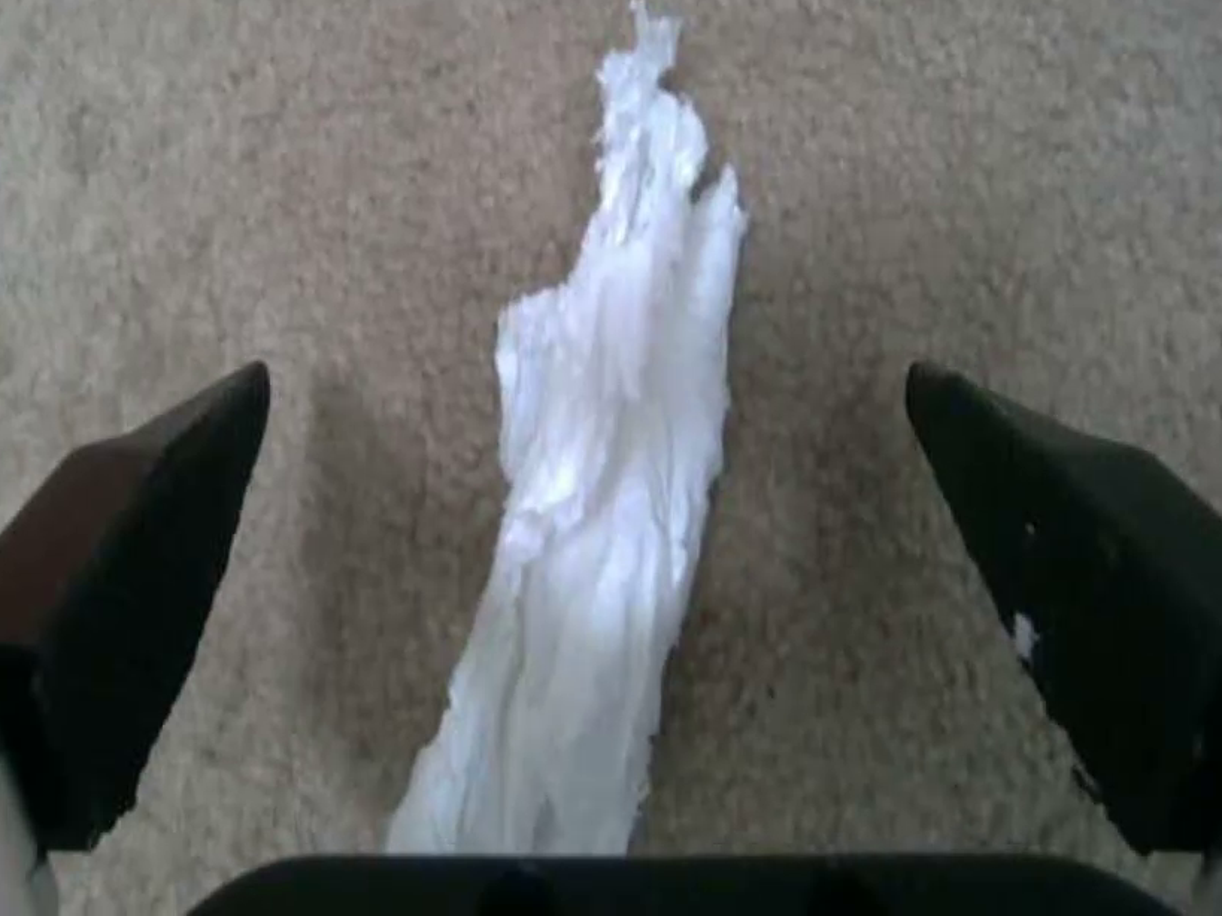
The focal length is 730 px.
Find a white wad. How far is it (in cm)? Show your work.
Pixel: (603, 500)
Opposite edges: (500, 422), (721, 471)
Span in pixels = sqrt((721 - 500)**2 + (471 - 422)**2) = 226 px
Actual span ~ 4.0 cm
Distance = focal length * actual span / span in pixels = 730 * 4.0 / 226 = 12.9 cm
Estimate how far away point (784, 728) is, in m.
0.119
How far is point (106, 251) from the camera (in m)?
0.143
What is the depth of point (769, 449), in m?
0.129
